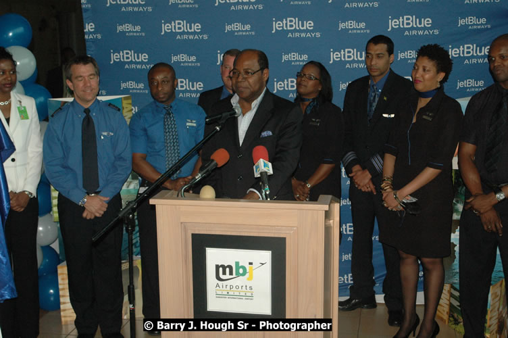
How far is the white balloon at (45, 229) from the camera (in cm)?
449.2
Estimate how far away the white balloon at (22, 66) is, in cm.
435.5
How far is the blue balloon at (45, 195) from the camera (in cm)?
448.0
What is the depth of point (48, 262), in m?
4.613
